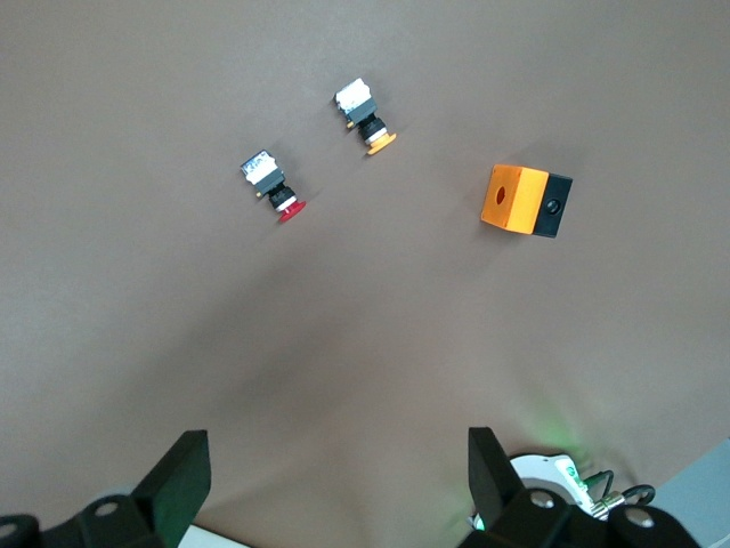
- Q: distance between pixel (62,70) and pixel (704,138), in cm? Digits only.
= 78.0
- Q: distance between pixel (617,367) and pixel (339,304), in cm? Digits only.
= 44.6
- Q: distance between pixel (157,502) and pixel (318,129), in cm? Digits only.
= 45.4
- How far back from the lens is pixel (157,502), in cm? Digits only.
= 11.4
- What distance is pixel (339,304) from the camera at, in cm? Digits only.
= 57.2
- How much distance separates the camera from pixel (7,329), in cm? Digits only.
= 51.2
